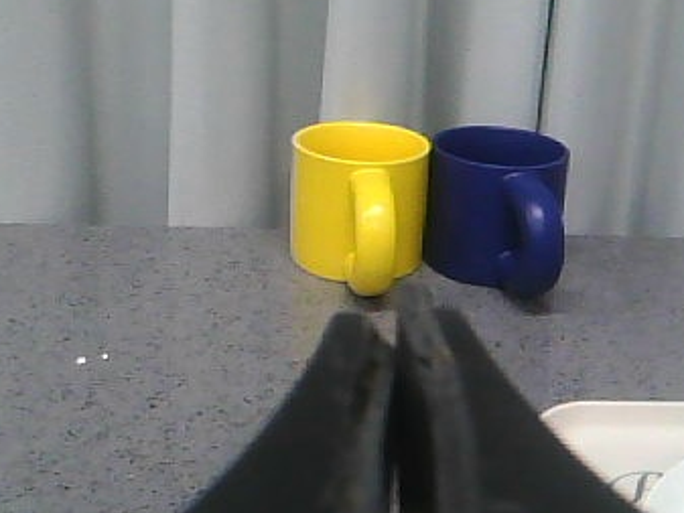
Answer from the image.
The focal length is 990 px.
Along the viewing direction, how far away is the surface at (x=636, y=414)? 483 millimeters.
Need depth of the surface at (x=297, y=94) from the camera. 697 millimeters.
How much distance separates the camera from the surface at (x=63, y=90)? 683 millimeters.
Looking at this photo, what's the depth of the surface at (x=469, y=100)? 679 millimeters.
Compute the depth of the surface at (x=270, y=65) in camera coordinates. 684 millimeters.
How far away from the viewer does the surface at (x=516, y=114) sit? 673 millimeters.
